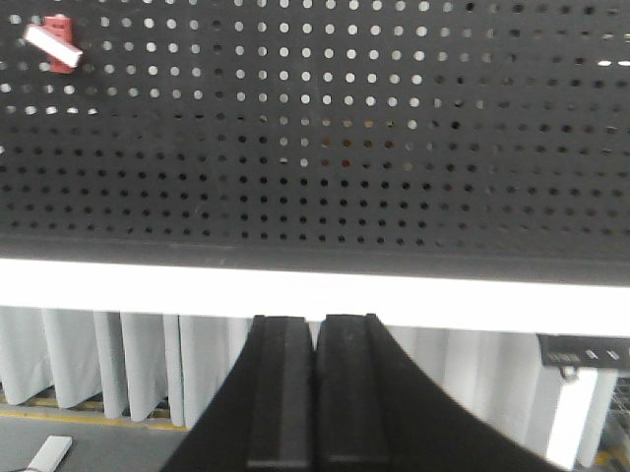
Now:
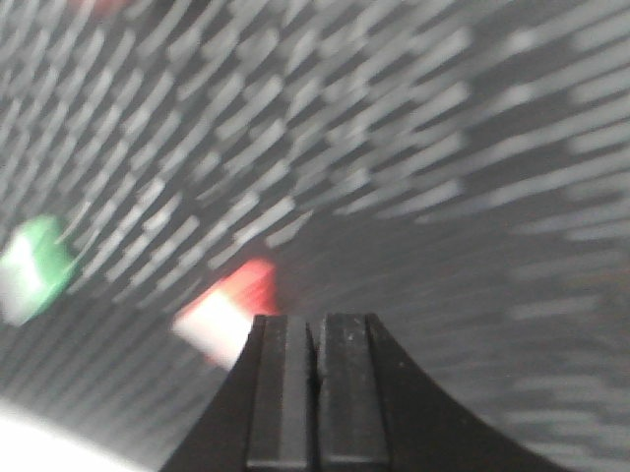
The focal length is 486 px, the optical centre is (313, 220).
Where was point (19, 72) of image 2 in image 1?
out of view
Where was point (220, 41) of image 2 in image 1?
out of view
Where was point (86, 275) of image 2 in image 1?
out of view
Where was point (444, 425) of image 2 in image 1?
on the gripper
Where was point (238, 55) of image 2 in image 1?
out of view
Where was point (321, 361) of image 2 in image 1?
on the gripper
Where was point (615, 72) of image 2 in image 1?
out of view
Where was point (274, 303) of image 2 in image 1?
[68, 37]
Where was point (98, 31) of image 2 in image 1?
out of view
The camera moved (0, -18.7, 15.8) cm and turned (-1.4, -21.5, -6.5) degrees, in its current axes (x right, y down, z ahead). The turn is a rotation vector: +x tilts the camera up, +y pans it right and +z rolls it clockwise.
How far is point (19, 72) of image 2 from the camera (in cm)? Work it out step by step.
Match in image 1: out of view, so can't triangulate
Estimated depth ≈ 24.4 cm
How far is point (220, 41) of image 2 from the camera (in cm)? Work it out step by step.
Match in image 1: out of view, so can't triangulate
Estimated depth ≈ 19.4 cm
